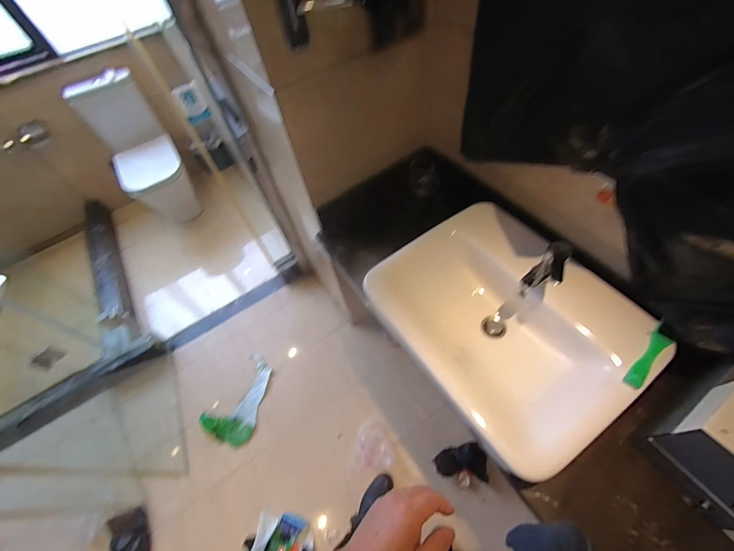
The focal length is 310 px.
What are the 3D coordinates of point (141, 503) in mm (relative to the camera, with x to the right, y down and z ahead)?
(-976, 986, 1356)

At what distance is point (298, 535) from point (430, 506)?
1132mm

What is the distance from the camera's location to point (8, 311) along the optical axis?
147.7cm

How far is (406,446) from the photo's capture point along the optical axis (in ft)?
4.261

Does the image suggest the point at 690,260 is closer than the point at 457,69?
Yes

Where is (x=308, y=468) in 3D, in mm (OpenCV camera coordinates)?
(-247, 818, 1326)

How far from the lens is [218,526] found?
126.4 cm

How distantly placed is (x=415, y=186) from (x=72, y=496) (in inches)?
76.88

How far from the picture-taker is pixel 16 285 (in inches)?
63.44

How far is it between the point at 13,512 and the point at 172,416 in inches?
26.62

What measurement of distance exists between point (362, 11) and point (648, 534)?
114.7 cm

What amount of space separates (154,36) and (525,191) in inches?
102.55

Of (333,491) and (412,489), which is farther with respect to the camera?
(333,491)

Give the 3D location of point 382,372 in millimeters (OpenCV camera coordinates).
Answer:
(72, 452, 1461)

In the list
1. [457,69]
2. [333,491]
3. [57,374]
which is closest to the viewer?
[457,69]

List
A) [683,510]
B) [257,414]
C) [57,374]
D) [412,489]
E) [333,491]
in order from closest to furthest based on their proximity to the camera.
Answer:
[412,489]
[683,510]
[333,491]
[257,414]
[57,374]

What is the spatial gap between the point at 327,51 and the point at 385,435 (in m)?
1.348

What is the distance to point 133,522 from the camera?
1.312 m

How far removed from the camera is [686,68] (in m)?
0.427

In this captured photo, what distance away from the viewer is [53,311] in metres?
1.708

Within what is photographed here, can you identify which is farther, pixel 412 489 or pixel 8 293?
pixel 8 293

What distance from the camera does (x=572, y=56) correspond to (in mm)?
506

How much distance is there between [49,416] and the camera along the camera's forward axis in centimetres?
161.5
